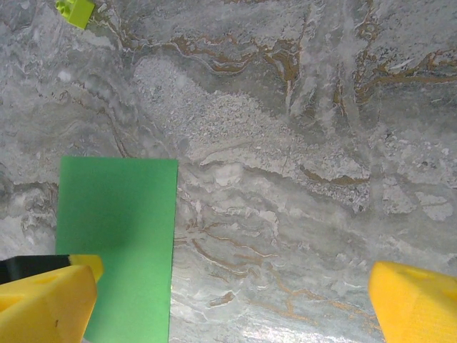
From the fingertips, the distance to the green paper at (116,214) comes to twenty-one centimetres.
